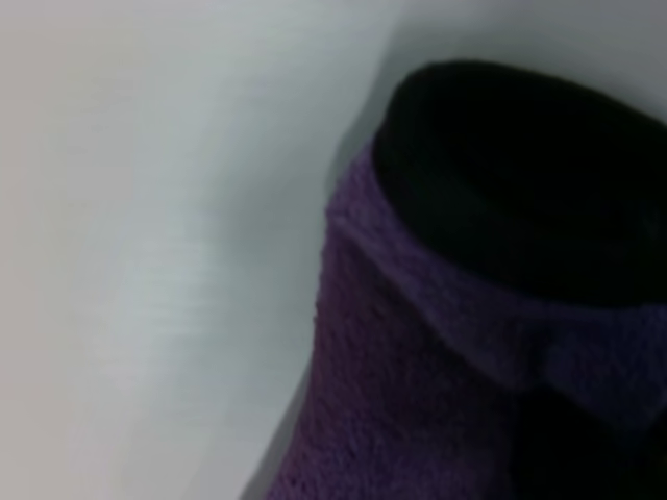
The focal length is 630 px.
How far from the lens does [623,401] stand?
11.6cm

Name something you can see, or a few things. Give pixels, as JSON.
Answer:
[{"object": "rag", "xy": [396, 417]}]

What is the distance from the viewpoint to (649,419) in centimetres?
11.0

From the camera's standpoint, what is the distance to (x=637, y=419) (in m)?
0.112

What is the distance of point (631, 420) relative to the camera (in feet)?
0.372

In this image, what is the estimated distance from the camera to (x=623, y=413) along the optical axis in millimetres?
115
